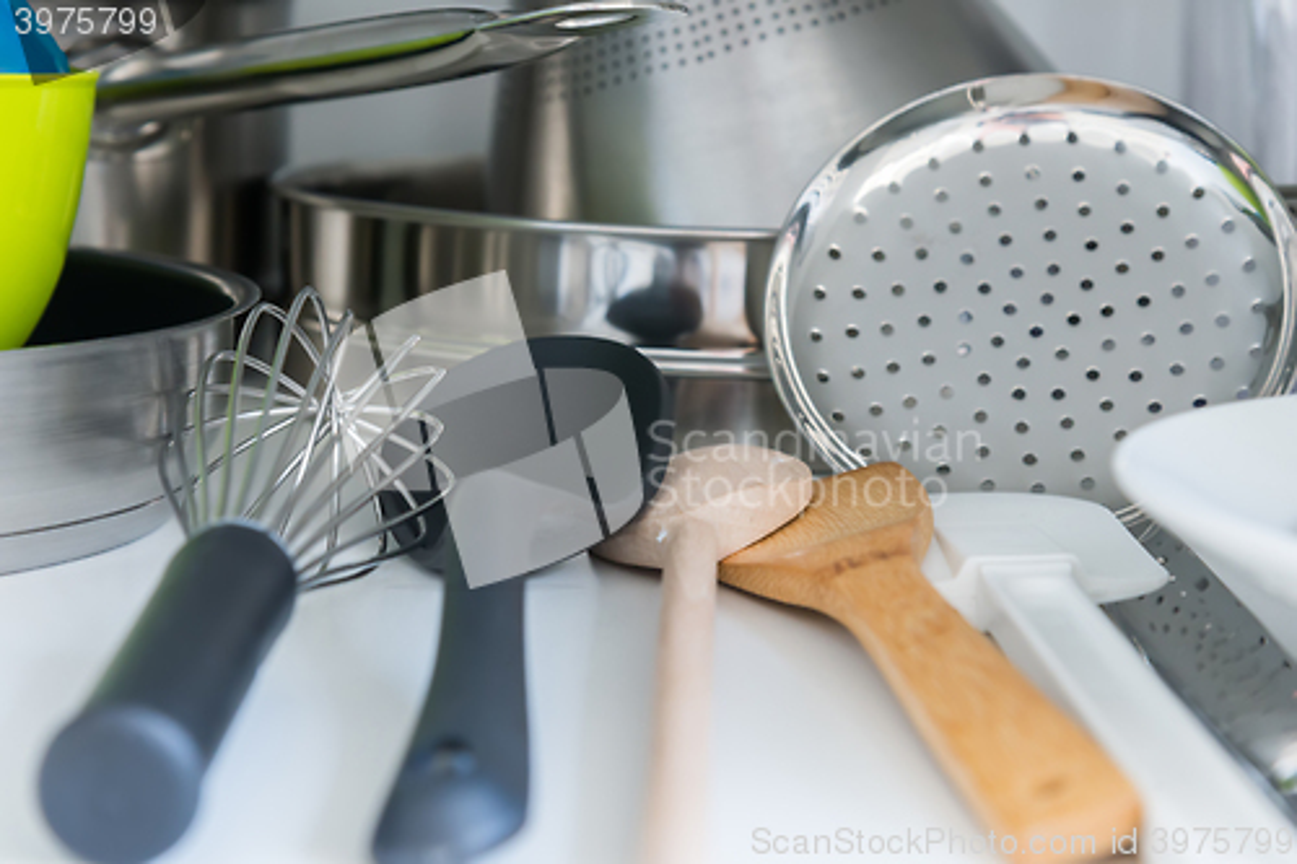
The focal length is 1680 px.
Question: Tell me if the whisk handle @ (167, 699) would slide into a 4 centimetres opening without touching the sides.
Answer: Yes

